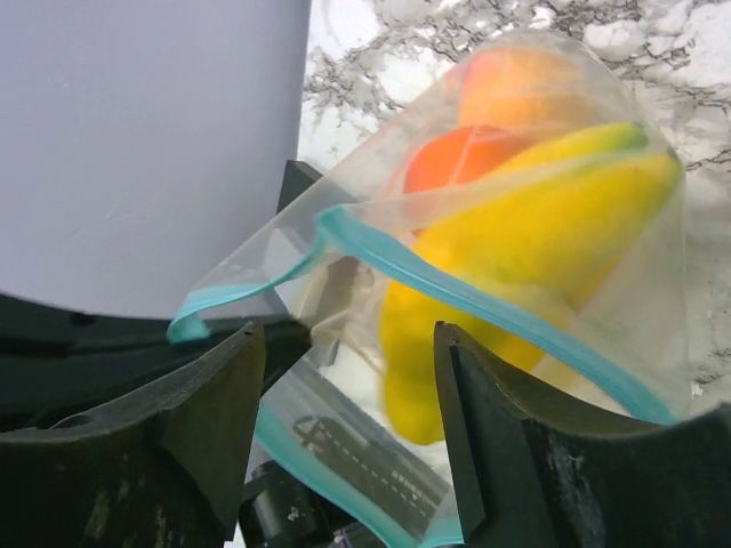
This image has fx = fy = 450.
**Camera distance of point (147, 145) (millimetres)? A rough figure will do.**
533

**Let me know the depth of point (171, 238). (Unit: millimetres) A rough figure will do.**
581

**What's nearer the camera in this picture, point (93, 279) or point (391, 50)?**
point (391, 50)

**Tell me how far it is between point (391, 50) and point (322, 175). (Unit: millimetres) A rough figure will do.**
164

**Find the distance between point (276, 170) and the camera. (Unit: millimetres) A rough figure will do.**
640

**Tell me if point (103, 162) is beyond 800 mm from the camera. Write 1 for yes and 0 for no.**
0

**distance from camera to point (322, 175) (millimetres)? A rough figure will do.**
539

**Give an estimate of the distance between point (276, 170) and point (103, 162). (Unit: millimetres) A rough figure will do.**
218

